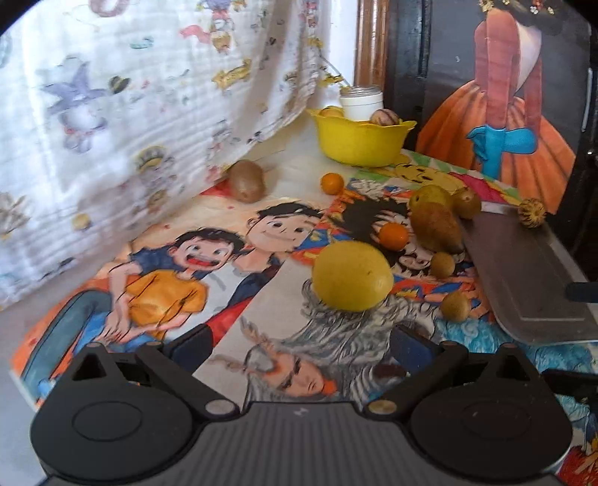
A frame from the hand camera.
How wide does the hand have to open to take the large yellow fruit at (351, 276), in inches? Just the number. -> 2.4
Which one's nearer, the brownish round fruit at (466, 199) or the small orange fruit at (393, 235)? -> small orange fruit
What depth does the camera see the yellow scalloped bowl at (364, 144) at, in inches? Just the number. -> 17.8
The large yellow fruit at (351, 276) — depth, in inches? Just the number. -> 7.5
